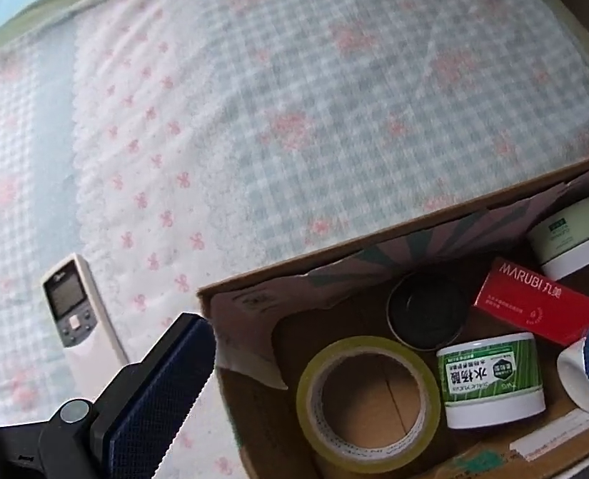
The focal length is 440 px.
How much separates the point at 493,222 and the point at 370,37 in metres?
0.251

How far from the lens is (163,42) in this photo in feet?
1.529

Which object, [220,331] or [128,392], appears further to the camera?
[220,331]

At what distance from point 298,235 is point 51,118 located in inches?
13.71

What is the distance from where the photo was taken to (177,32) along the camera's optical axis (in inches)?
18.40

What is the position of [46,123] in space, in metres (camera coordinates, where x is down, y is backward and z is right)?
(-0.127, -0.464, -0.311)

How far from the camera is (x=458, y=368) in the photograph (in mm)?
257

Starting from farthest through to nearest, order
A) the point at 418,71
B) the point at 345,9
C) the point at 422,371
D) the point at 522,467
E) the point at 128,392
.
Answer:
the point at 345,9 > the point at 418,71 > the point at 422,371 > the point at 522,467 > the point at 128,392

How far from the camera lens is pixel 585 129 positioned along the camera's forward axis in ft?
1.091

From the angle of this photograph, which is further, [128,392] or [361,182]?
[361,182]

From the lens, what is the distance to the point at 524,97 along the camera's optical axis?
1.185ft

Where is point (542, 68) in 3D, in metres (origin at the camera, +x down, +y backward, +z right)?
(-0.174, -0.370, 0.246)

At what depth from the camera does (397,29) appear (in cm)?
41.1

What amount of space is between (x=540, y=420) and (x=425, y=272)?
136 mm

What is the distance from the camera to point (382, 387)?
0.313 m

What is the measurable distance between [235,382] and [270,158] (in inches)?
8.16

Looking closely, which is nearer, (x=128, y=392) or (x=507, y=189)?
(x=128, y=392)

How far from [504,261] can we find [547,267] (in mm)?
33

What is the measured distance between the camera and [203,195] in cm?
39.3

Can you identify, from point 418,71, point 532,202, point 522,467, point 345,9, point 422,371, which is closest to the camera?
point 522,467

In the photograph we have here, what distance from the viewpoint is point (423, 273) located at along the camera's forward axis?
0.297 metres

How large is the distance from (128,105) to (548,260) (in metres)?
0.432

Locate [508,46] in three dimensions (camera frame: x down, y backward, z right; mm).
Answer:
(-200, -385, 215)
